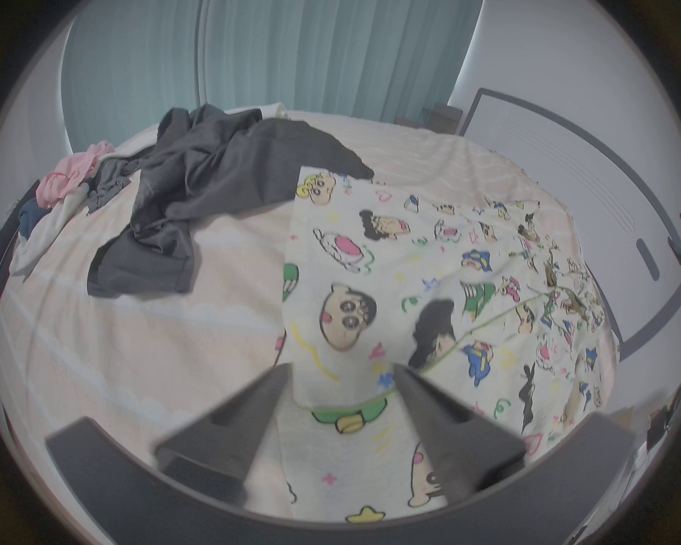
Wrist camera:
depth of the spot at pixel (464,214) = 10.1 in
distance camera to the spot at pixel (323,237) = 6.4 in
distance from camera to the spot at pixel (204,260) = 5.5 in
foreground pick, the spot at pixel (218,226) vs the spot at pixel (356,288) = the spot at pixel (356,288)
relative depth the spot at pixel (355,164) wrt the spot at pixel (352,413) = 7.2 in
est. distance the spot at pixel (355,164) to the spot at pixel (204,260) = 10.2 in
